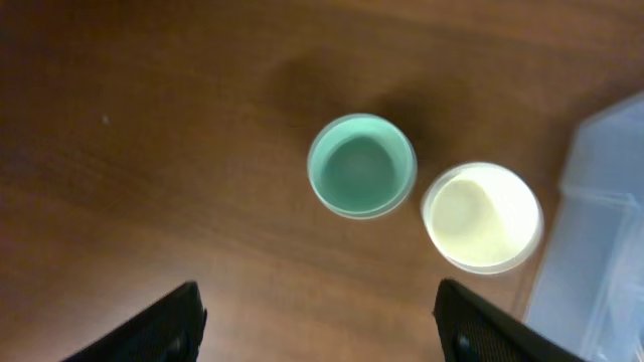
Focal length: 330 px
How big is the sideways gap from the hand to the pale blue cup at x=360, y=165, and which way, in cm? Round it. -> 4 centimeters to the right.
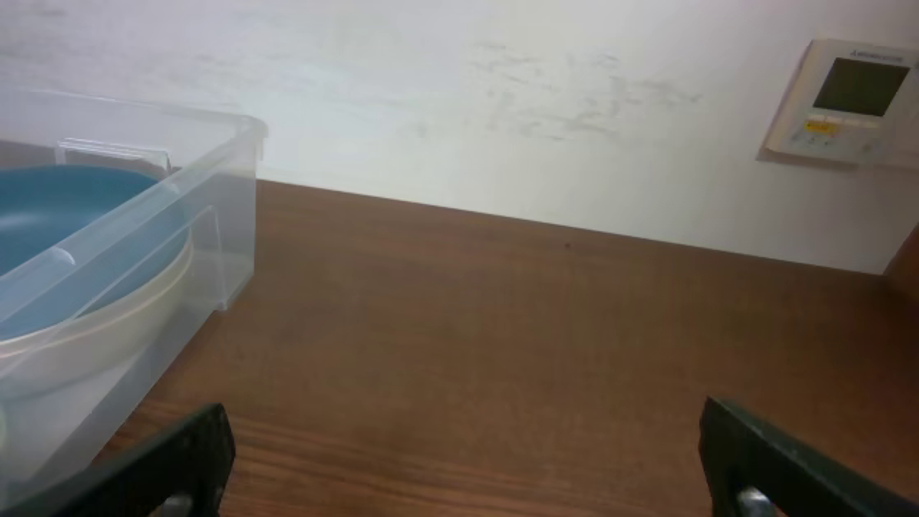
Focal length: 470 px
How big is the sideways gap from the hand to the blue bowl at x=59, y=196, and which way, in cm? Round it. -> 32 centimeters to the left.
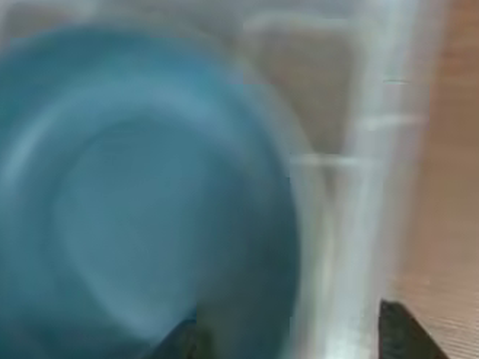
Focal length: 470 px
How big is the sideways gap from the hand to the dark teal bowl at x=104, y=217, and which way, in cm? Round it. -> 10 centimeters to the left.
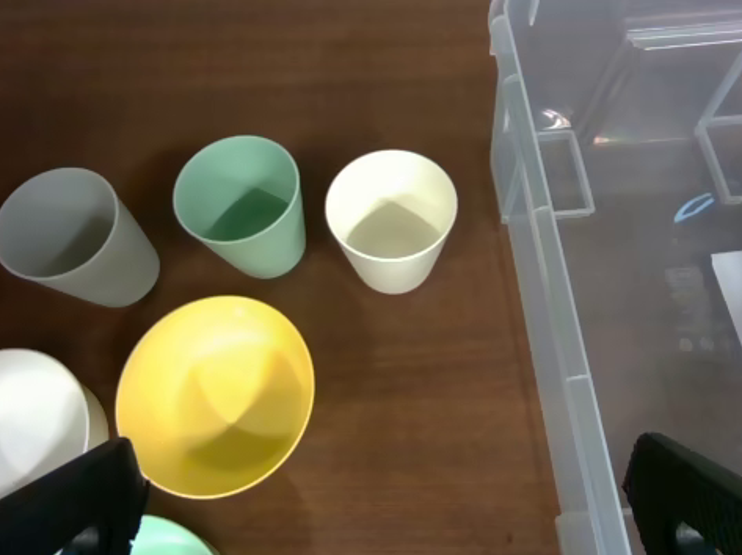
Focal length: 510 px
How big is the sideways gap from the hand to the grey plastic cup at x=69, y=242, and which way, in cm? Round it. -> 22 centimeters to the left.
